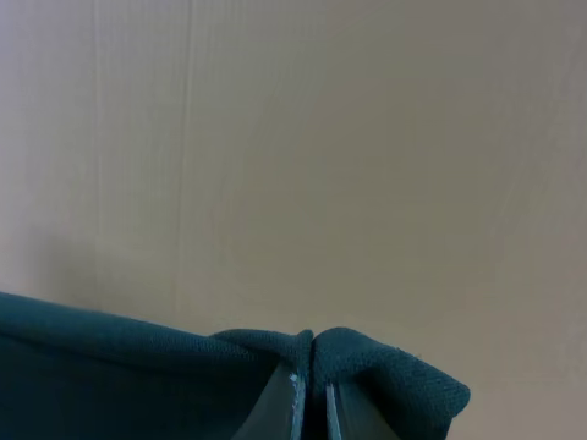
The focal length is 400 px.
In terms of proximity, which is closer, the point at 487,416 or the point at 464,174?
the point at 464,174

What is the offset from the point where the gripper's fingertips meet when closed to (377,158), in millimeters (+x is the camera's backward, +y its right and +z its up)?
(-211, 59, 83)

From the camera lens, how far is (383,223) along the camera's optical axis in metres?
0.316

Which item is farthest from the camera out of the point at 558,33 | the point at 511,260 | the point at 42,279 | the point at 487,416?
the point at 42,279

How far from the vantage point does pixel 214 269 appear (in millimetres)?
389

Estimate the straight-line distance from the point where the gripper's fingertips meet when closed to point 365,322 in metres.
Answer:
0.264

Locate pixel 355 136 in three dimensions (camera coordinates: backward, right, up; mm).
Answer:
(-307, 49, 66)

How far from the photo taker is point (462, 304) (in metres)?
0.310

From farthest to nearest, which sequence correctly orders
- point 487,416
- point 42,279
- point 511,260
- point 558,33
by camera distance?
point 42,279, point 487,416, point 511,260, point 558,33

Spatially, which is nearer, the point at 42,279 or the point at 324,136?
the point at 324,136

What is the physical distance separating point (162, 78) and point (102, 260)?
207 millimetres

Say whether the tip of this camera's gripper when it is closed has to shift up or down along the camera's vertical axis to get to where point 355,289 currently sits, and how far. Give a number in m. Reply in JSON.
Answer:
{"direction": "down", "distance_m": 0.025}

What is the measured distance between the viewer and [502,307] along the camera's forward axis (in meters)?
0.300

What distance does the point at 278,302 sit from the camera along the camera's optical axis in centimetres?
37.3

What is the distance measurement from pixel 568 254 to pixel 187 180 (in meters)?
0.319

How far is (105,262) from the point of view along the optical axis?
438mm

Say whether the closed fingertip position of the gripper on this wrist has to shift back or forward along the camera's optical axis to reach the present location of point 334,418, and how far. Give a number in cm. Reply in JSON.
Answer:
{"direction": "back", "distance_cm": 3.4}

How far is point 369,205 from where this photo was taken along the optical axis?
1.039 feet

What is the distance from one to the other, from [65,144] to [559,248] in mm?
456

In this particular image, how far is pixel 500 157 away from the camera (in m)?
0.273

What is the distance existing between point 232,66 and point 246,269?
0.179m

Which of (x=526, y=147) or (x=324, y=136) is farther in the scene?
(x=324, y=136)

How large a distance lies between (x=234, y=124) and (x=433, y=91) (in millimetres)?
164

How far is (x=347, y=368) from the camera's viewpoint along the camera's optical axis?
0.254 feet

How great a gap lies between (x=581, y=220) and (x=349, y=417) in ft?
0.933

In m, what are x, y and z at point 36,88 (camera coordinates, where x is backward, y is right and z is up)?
(-0.411, -0.255, 0.131)

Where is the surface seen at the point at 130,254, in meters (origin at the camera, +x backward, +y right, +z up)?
(-0.423, -0.168, -0.036)
